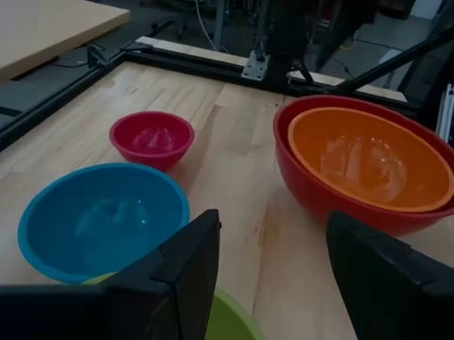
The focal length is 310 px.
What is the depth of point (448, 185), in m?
0.370
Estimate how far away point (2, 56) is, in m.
0.573
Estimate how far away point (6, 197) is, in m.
0.372
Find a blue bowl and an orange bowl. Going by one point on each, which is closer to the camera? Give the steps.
Blue bowl: pixel (110, 211), depth ≈ 36.2 cm
Orange bowl: pixel (366, 156), depth ≈ 47.2 cm
Compare the depths: 36.2 < 47.2
Closer to the camera: blue bowl
